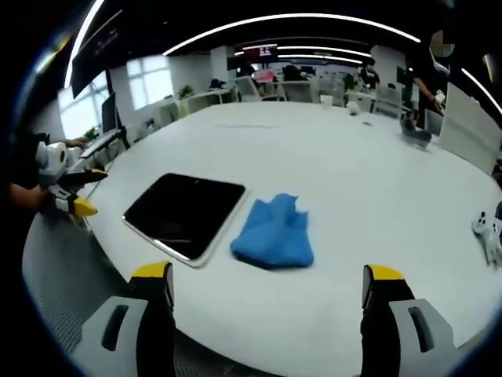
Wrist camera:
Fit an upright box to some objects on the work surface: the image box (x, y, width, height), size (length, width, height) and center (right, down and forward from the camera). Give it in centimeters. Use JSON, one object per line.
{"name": "blue cloth", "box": [231, 193, 83, 76], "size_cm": [9.7, 9.3, 2.4], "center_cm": [2.8, 5.2, 20.2]}

